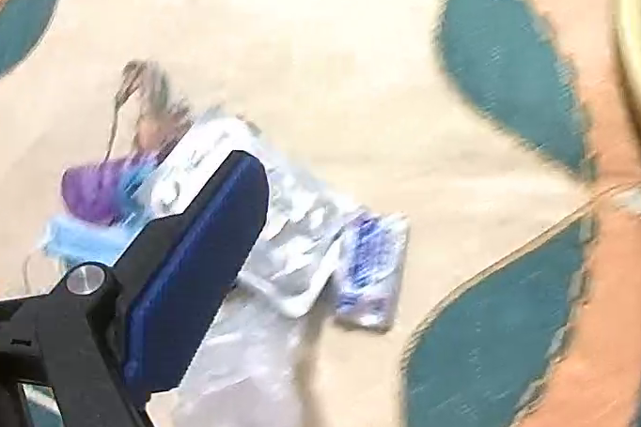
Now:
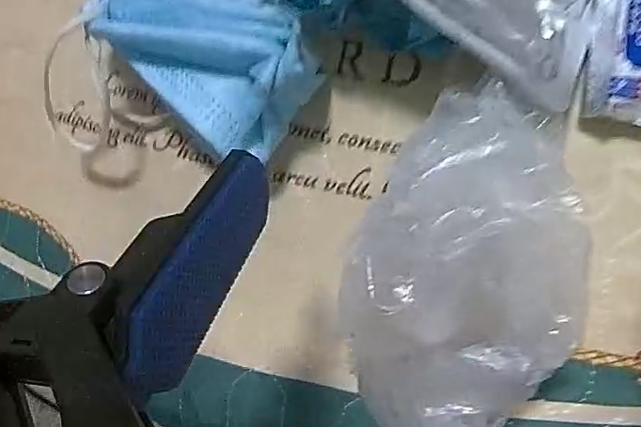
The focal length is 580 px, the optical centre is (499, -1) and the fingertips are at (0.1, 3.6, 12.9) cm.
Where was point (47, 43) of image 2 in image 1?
[24, 250]
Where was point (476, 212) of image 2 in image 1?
[223, 370]
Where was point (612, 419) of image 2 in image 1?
out of view
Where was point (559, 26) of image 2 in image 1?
[301, 263]
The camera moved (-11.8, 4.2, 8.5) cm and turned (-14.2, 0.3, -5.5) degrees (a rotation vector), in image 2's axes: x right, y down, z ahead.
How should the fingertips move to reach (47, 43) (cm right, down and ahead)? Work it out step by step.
Same point in image 1: (24, 250)
Lens distortion: too large to triangulate
Depth ≈ 18.0 cm
Right of the camera ≈ -18.1 cm
Down from the camera ≈ 1.8 cm
From the fingertips = (right, down, depth) - fingertips = (-18.1, 1.8, 18.0) - (0.1, 3.6, 12.9) = (-18.2, -1.8, 5.1) cm
Is that point where the fingertips would close? no
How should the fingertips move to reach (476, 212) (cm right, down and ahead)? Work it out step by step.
Same point in image 1: (223, 370)
Lens distortion: too large to triangulate
Depth ≈ 13.0 cm
Right of the camera ≈ -0.5 cm
Down from the camera ≈ 5.0 cm
From the fingertips = (right, down, depth) - fingertips = (-0.5, 5.0, 13.0) - (0.1, 3.6, 12.9) = (-0.6, 1.4, 0.1) cm
Is that point where the fingertips would close? maybe
